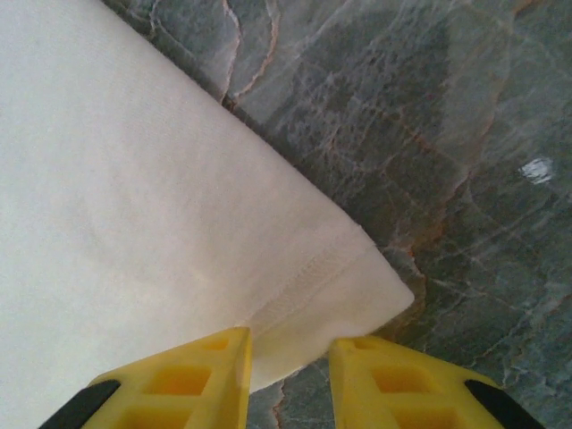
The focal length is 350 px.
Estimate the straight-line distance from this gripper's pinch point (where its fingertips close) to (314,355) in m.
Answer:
0.008

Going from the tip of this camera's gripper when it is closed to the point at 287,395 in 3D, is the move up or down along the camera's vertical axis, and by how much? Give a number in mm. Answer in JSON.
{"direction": "down", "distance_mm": 20}

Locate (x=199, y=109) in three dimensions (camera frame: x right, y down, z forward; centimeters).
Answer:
(-2.1, -2.3, 8.0)

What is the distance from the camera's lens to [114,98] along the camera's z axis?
0.272 ft

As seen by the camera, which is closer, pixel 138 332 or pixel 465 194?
pixel 465 194

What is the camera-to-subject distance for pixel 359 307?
0.291ft

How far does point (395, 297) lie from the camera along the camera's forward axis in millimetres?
86

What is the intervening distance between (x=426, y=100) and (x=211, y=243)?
61 millimetres

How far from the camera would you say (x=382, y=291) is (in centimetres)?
8.6

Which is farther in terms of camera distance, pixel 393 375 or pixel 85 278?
pixel 85 278

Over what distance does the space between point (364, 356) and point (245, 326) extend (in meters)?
0.037

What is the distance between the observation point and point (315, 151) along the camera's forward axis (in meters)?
0.078

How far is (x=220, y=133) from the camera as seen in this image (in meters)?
0.080

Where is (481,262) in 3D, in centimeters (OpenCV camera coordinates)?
(4.3, 1.1, 7.9)

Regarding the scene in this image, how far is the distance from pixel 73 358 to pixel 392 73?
132 millimetres

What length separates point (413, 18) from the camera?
2.57 inches

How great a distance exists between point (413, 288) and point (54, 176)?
99mm

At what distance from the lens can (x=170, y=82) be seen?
79 millimetres

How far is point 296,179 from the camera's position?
0.081 m

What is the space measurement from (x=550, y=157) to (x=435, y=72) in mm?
28

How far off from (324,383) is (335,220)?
5.1 centimetres

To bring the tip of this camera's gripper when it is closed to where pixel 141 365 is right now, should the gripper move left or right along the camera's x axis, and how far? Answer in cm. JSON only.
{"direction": "left", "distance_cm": 3.0}

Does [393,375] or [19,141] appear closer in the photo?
[393,375]

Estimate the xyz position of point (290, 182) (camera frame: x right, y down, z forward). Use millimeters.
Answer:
(0, -7, 81)

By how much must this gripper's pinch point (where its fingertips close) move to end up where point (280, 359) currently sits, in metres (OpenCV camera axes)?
(-0.003, 0.006, 0.004)
